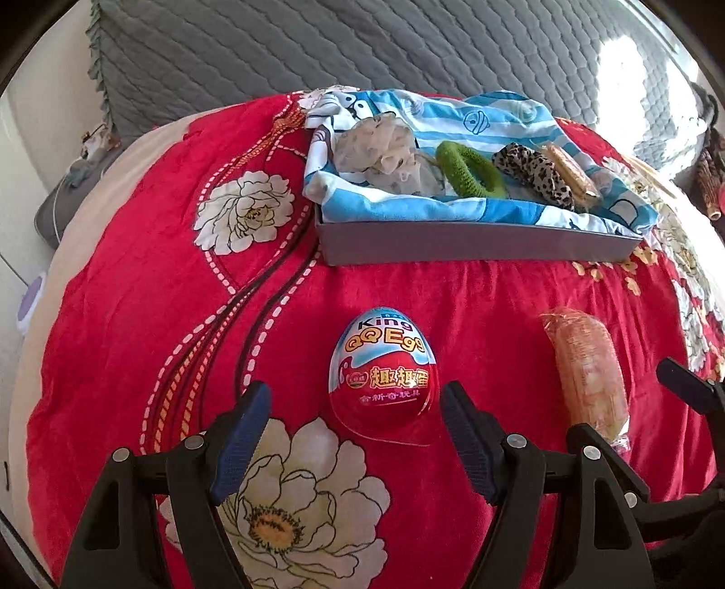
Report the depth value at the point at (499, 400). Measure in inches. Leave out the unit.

5.5

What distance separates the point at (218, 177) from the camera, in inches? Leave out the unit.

9.0

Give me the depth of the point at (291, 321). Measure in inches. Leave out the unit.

6.6

